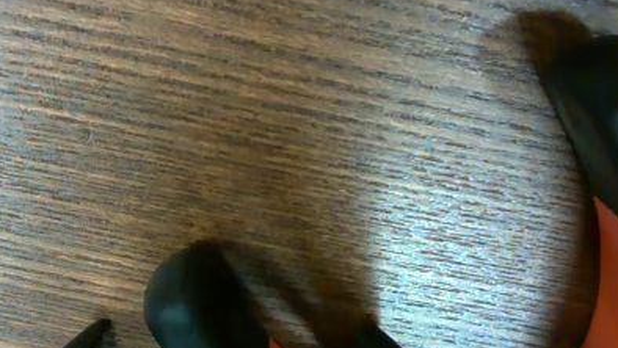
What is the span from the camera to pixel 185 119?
0.241 feet

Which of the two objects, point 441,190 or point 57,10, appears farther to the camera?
point 441,190

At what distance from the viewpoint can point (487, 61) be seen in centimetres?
7.6

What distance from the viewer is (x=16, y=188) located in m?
0.074

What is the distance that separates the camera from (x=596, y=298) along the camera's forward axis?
0.100 m

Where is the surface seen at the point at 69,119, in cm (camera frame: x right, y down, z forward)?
(-3.5, -0.8, 7.1)

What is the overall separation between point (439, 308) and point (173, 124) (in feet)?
0.191

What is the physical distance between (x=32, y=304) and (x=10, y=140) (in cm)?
3.2

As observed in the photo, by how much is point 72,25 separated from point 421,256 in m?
0.066

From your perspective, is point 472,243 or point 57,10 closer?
point 57,10

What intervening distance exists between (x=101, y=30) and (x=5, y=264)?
0.045 m

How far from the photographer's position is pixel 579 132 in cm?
7.4

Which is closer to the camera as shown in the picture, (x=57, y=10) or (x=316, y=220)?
(x=57, y=10)

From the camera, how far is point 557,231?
0.091 metres

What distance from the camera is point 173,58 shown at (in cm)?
6.9

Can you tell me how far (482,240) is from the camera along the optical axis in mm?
90

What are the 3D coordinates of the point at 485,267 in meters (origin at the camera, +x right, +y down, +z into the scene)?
(0.030, 0.016, 0.093)

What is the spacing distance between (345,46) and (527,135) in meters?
0.032

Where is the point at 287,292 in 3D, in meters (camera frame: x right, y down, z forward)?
(-0.004, 0.021, 0.091)

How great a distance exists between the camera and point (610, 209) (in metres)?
0.079
